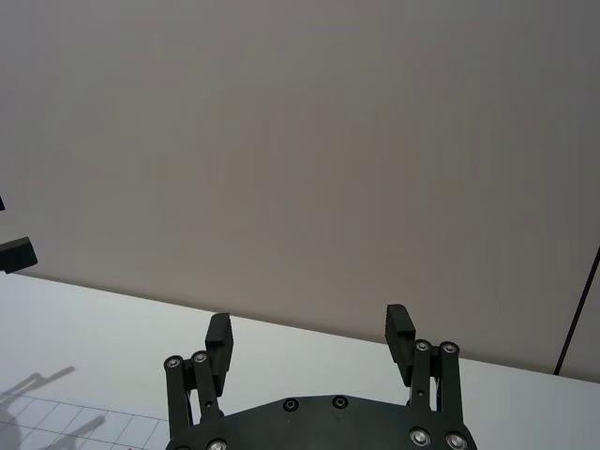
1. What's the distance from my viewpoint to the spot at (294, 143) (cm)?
Somewhere near 40.7 centimeters.
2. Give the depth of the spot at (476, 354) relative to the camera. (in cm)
I'd estimate 45.1 centimeters.
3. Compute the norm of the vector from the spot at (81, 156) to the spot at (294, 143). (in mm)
Somewhere around 281 millimeters.
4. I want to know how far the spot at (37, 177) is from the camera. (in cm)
Roughly 48.9 centimeters from the viewpoint.
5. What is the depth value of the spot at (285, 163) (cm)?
Somewhere near 41.7 centimeters.
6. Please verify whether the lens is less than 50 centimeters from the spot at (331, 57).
yes
